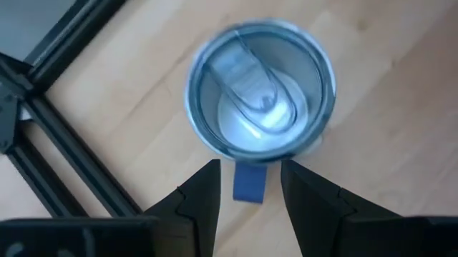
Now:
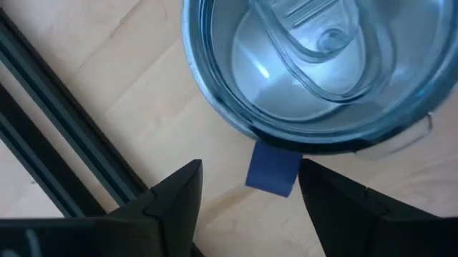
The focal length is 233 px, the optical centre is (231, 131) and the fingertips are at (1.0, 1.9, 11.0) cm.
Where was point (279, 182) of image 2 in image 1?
[255, 192]
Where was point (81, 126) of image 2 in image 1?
[104, 178]
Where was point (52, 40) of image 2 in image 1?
[89, 121]
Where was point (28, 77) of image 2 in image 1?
[67, 146]
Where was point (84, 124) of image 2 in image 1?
[106, 178]
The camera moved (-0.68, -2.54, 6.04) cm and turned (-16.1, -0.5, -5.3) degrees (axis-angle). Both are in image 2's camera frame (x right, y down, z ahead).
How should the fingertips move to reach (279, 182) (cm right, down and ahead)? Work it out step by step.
Same point in image 1: (255, 192)
Lens distortion: small
With the camera's turn undone = (255, 192) rotated by (16.1, 0.5, 5.3) degrees = (254, 127)
Disparity in y = 127 − 182 = -55 px
Pixels from centre = 127 − 131 = -4 px
Depth = (focal length × move down − pixels from centre × move ahead) / disparity = (233 × (-2.54) − (-4) × 6.04) / (-55) = (-591.82 − (-24.16)) / (-55) = -567.66 / (-55) = 10.3 cm
Right of the camera = (x − centre x) × depth / focal length = (279 − 231) × 10.3 / 233 = 2.1 cm
Down from the camera = (y − centre y) × depth / focal length = (182 − 131) × 10.3 / 233 = 2.3 cm
Offset = (right, down, depth) − fingertips = (2.1, 2.3, 10.3) − (1.0, 1.9, 11.0) = (1.1, 0.4, -0.7) cm
If I closed now, would that point be between the fingertips? yes
